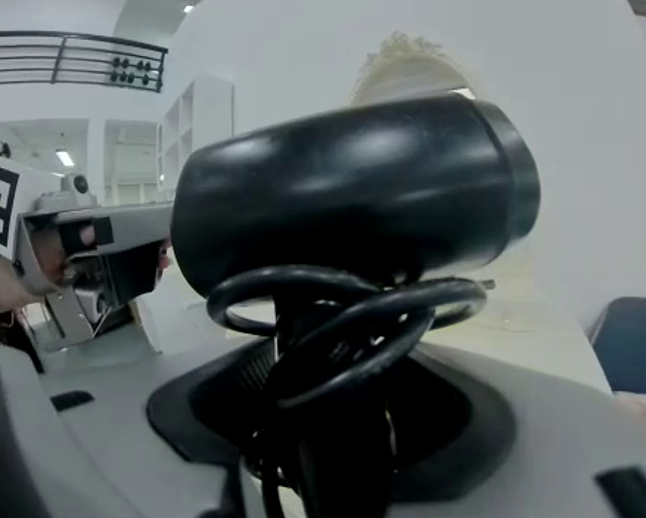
### How far away does the surface at (373, 191) sit from the point where this was shot? Tell me briefly.
About 7.0 cm from the camera.

### Which is closer: the surface at (217, 201), the surface at (528, 284)? Tell me briefly.
It looks like the surface at (217, 201) is nearer.

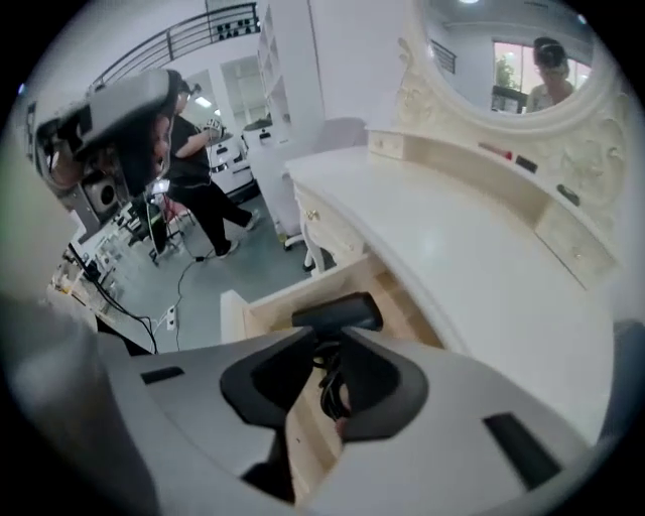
### How far away does the open wooden drawer at (261, 308) sit from the point where this was shot? Tell me briefly.
About 19.9 cm from the camera.

### Which is closer: the surface at (335, 323), the surface at (369, 162)? Tell me briefly.
It looks like the surface at (335, 323) is nearer.

